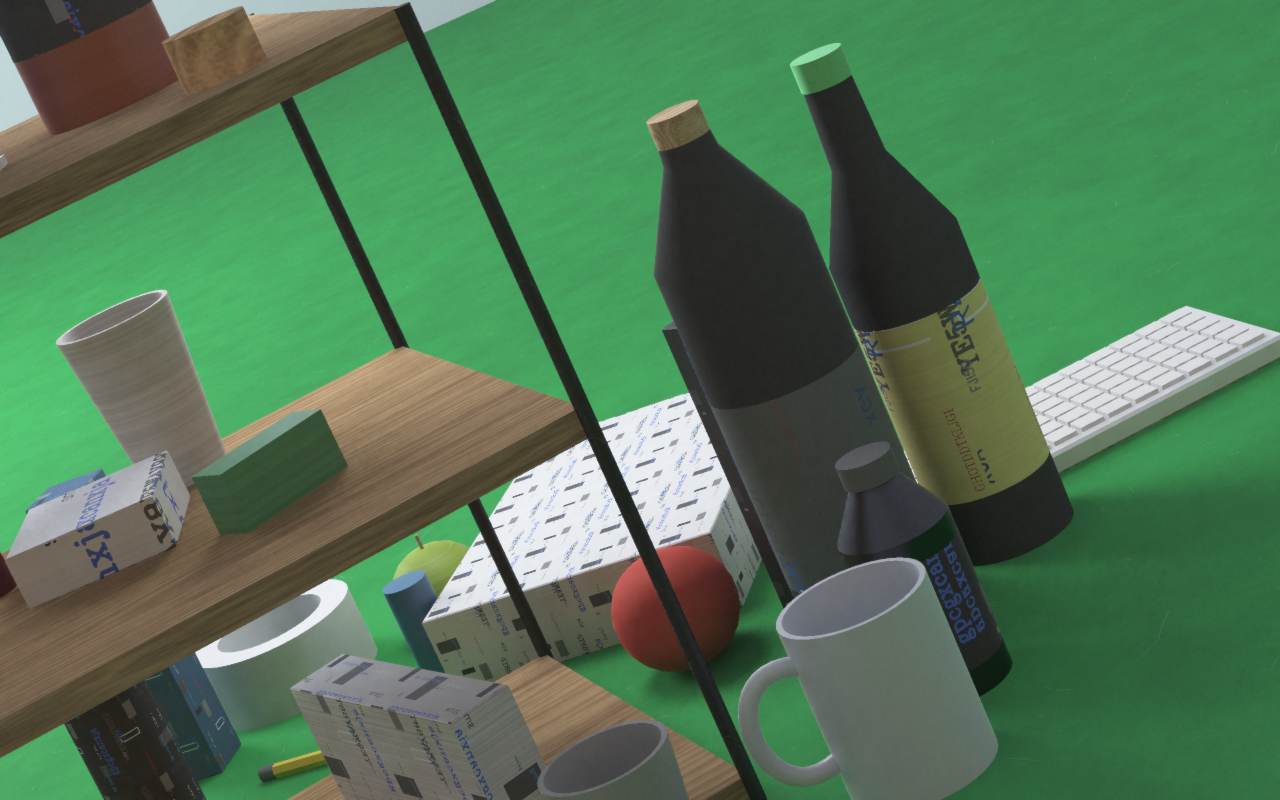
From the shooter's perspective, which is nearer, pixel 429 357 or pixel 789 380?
pixel 789 380

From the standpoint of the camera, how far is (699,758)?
1.42 metres

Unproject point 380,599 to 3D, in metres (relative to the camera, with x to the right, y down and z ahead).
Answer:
(-0.184, 0.142, 1.949)

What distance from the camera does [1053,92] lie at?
8.307 ft

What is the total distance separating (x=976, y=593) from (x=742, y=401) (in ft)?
0.55

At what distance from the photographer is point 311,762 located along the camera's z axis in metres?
1.69

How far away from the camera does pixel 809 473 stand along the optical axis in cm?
147.0

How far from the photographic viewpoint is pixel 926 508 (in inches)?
54.22

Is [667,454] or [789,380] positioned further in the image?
[667,454]

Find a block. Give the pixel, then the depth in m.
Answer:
(270, 472), 1.370 m

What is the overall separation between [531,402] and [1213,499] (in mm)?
395

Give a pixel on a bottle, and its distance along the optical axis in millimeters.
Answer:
[930, 332], 1504 millimeters

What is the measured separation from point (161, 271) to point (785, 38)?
91.4 cm

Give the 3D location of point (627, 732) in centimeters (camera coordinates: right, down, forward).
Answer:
(-0.6, 15.8, 130.6)

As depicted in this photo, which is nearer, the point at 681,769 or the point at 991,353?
the point at 681,769

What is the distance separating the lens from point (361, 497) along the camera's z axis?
1336 millimetres

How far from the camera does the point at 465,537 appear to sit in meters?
2.00

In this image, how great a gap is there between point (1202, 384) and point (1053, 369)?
7.04 inches

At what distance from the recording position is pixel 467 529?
201.9 cm
